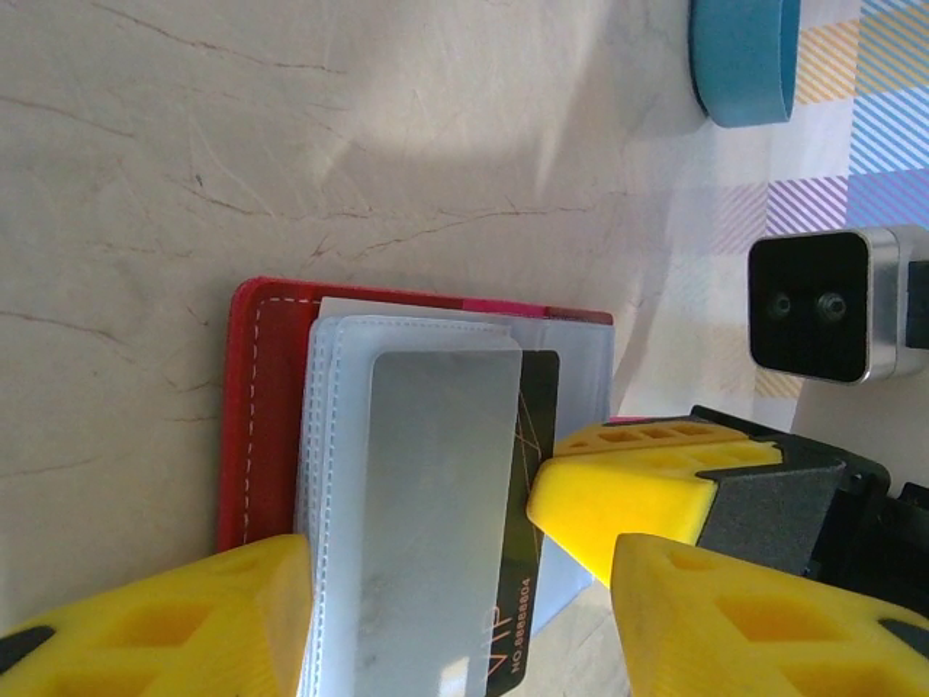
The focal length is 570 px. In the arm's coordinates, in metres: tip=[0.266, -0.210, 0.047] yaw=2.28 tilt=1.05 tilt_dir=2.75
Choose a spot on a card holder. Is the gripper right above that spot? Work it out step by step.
Card holder: pixel (408, 398)
Going straight down, the gripper lands at: (388, 546)
Gap right in the image ~ 0.003 m
Gap up in the image ~ 0.026 m
Image right, in the arm's axes = (cos(yaw), sin(yaw)) = (cos(2.28), sin(2.28)) = (-0.651, 0.759)
Image up, in the arm's axes = (-sin(yaw), cos(yaw)) = (-0.759, -0.651)
Move = gap right * image right + gap up * image up = 0.003 * (-0.651, 0.759) + 0.026 * (-0.759, -0.651) = (-0.022, -0.015) m
New position = tip + move = (0.266, -0.210) + (-0.022, -0.015) = (0.244, -0.225) m
Length of the move = sqrt((-0.022)**2 + (-0.015)**2) = 0.027 m
Lined up (within 0.02 m)? 0.027 >= 0.02, so no
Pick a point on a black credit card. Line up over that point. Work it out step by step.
Black credit card: pixel (533, 442)
Going straight down, the gripper lands at: (388, 546)
Gap right in the image ~ 0.045 m
Gap up in the image ~ 0.011 m
Image right, in the arm's axes = (cos(yaw), sin(yaw)) = (cos(2.28), sin(2.28)) = (-0.651, 0.759)
Image up, in the arm's axes = (-sin(yaw), cos(yaw)) = (-0.759, -0.651)
Move = gap right * image right + gap up * image up = 0.045 * (-0.651, 0.759) + 0.011 * (-0.759, -0.651) = (-0.038, 0.027) m
New position = tip + move = (0.266, -0.210) + (-0.038, 0.027) = (0.228, -0.183) m
Length of the move = sqrt((-0.038)**2 + 0.027**2) = 0.047 m
Lined up before moving (within 0.02 m)? 0.047 >= 0.02, so no
